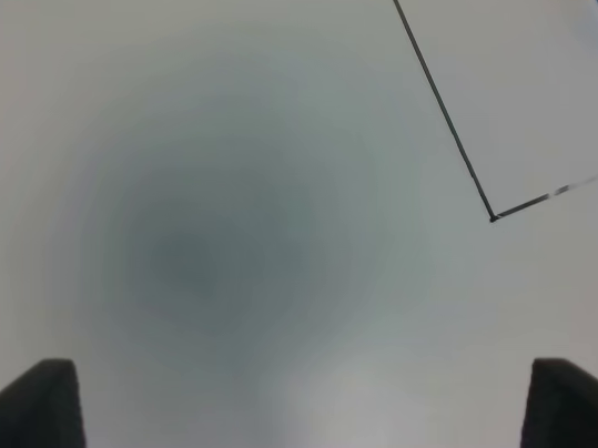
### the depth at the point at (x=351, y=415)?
37 cm

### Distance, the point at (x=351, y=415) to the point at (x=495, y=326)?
10 cm

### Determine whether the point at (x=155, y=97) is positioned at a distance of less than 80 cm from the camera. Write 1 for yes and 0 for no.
1

